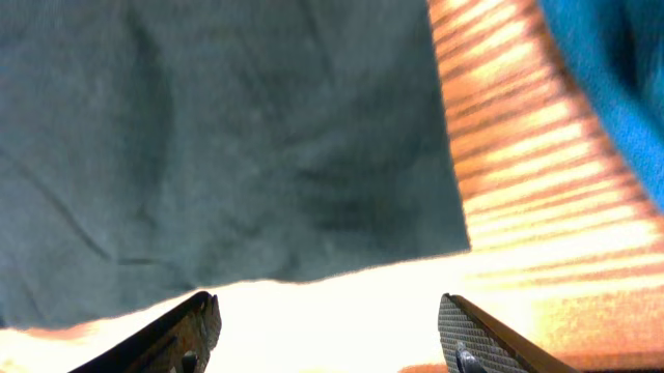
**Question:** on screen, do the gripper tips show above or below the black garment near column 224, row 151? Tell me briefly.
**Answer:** In the image, the gripper tips are below the black garment near column 224, row 151.

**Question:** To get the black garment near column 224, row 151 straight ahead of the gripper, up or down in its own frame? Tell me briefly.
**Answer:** Go up.

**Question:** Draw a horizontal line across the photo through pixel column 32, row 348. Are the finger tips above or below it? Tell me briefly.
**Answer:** The finger tips appear above pixel column 32, row 348 in the photo.

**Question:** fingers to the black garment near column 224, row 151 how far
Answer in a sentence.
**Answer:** The gap from the gripper tips to the black garment near column 224, row 151 is around 6.6 centimetres.

